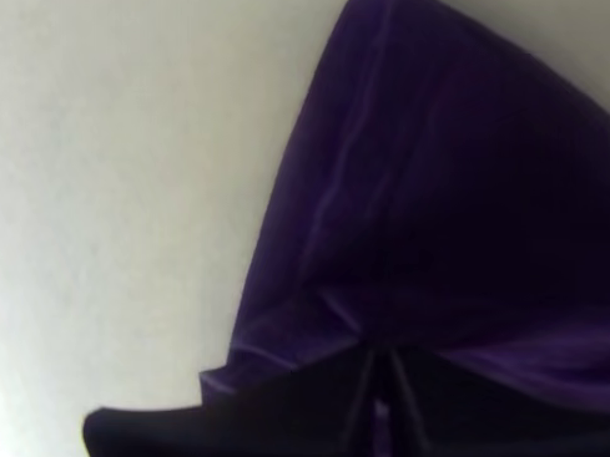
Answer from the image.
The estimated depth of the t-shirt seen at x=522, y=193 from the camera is 146 mm.
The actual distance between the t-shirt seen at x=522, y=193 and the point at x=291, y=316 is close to 96 mm.
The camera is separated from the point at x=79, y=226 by 117 mm.
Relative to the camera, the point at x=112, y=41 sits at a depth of 108 mm.
